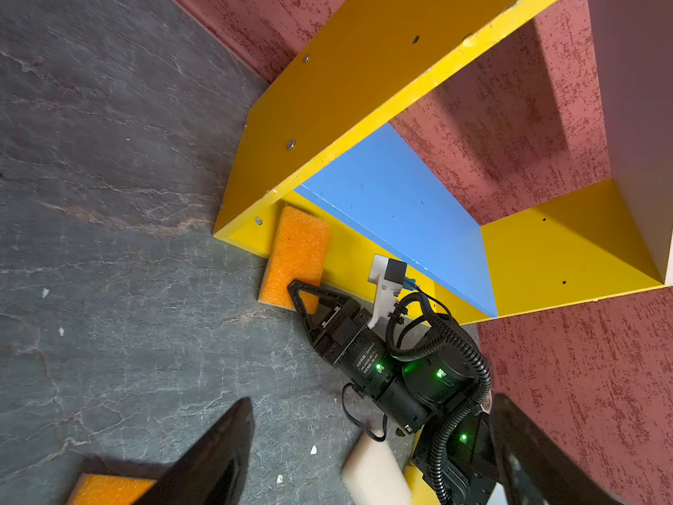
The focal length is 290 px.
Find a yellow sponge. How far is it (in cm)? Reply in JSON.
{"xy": [109, 488], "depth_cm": 19.7}
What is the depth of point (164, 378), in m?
0.253
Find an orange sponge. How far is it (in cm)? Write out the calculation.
Location: (302, 237)
Edges: (284, 308), (310, 214)
Apparent size = √((310 - 284)² + (308 - 214)²) = 98 px
True size ≈ 12.2 cm
Distance = focal length × true size / apparent size = 290 × 12.2 / 98 = 36.1 cm
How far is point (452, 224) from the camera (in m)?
0.522
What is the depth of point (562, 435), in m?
0.702
